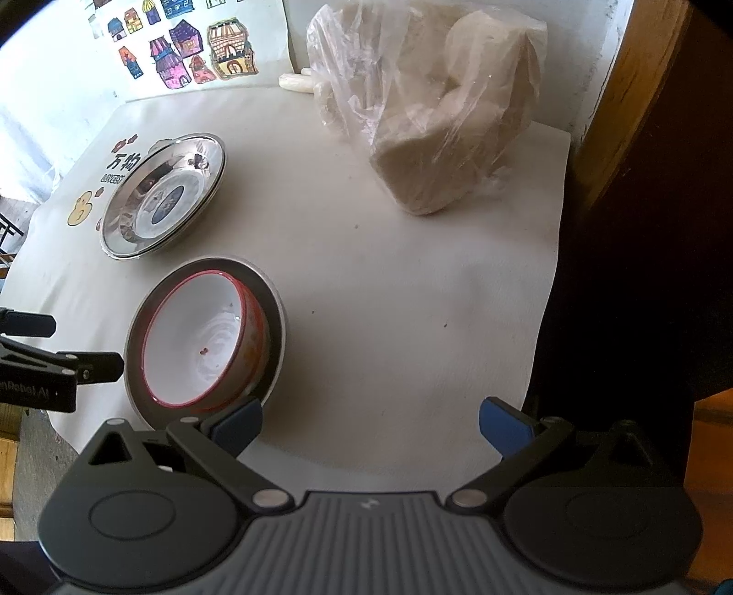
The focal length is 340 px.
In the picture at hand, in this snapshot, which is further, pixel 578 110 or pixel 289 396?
pixel 578 110

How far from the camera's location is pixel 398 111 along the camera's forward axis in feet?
0.65

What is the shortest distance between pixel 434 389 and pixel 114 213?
0.37 m

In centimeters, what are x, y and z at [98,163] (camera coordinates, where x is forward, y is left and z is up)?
(37.7, 44.5, 25.4)

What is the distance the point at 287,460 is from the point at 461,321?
0.15 meters

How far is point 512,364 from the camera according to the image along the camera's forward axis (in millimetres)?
211

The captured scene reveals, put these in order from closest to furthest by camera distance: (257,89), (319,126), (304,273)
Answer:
(304,273) < (319,126) < (257,89)

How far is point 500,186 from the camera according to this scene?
25.8cm

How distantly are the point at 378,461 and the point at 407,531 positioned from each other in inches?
6.35

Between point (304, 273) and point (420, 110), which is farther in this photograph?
point (304, 273)

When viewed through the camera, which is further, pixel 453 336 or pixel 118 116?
pixel 118 116

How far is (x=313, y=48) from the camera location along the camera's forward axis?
0.23 metres

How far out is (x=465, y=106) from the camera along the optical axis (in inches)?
7.40

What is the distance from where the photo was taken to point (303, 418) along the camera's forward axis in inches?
8.43

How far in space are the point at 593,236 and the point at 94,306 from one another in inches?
19.38

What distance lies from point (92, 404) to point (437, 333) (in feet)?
1.03

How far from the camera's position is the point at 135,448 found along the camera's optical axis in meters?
0.06

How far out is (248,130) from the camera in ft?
1.10

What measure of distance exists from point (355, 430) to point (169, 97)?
0.60 m

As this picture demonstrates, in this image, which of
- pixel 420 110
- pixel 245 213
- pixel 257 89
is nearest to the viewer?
pixel 420 110

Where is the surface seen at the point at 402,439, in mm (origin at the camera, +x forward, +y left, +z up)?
(203, -19, -75)

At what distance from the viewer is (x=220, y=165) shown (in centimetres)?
26.9

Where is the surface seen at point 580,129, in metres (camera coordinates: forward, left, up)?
(0.262, -0.216, 0.196)
